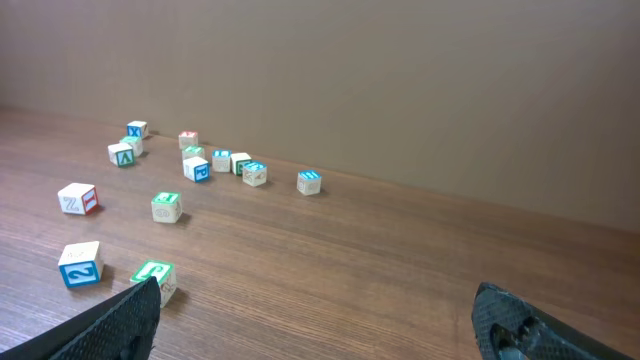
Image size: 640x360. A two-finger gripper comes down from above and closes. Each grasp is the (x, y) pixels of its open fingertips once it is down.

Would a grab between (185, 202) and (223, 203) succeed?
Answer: No

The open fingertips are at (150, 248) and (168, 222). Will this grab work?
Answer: No

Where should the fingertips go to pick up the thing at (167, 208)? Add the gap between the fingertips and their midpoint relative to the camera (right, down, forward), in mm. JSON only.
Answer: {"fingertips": [[146, 212], [187, 213]], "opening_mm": 54, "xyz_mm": [-204, 47, 441]}

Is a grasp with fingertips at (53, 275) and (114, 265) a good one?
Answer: Yes

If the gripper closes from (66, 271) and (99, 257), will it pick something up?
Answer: No

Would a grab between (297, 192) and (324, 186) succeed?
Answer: Yes

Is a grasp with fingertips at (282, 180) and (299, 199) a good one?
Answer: No

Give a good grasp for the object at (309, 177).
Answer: [[291, 185], [325, 188]]

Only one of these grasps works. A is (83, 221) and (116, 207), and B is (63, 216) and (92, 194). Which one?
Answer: B

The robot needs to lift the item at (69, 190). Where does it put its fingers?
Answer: [[65, 217], [104, 194]]

